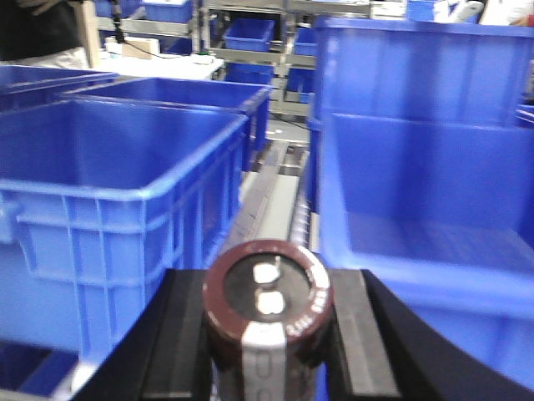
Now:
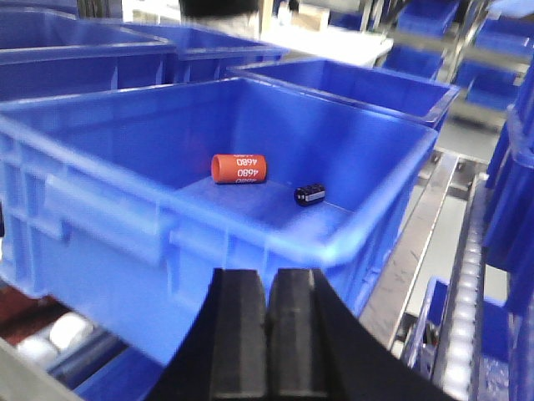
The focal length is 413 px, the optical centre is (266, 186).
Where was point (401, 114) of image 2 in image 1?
[220, 108]
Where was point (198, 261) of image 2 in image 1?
[47, 230]
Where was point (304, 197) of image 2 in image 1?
hidden
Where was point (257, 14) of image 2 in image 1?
[82, 50]
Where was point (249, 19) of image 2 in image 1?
[74, 55]
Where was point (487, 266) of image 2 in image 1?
[312, 214]
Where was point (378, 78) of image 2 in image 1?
[205, 86]
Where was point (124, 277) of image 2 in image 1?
out of view
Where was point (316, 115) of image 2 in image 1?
[149, 121]
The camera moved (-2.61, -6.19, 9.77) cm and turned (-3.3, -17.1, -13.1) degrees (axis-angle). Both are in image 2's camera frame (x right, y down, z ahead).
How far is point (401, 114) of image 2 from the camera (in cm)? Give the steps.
Same point in image 1: (220, 108)
Lens distortion: small
Corrected for the turn = (220, 108) rotated by (3.3, 17.1, 13.1) degrees = (366, 87)
Shift in x = 366 - 401 = -35 px
Pixels from centre = 366 - 266 = 100 px
Depth = (focal length * move right - pixels from centre * move ahead) / shift = (413 * (-2.61) - 100 * 9.77) / (-35) = (-1077.93 - 977) / (-35) = -2054.93 / (-35) = 58.7 cm
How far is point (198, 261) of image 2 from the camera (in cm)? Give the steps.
Same point in image 1: (47, 230)
Lens distortion: small
Corrected for the turn = (47, 230) rotated by (3.3, 17.1, 13.1) degrees = (185, 171)
Shift in y = 171 - 261 = -90 px
Pixels from centre = 171 - 186 = -15 px
Depth = (focal length * move down - pixels from centre * move ahead) / shift = (413 * (-6.19) - (-15) * 9.77) / (-90) = (-2556.47 - (-146.55)) / (-90) = -2409.92 / (-90) = 26.8 cm
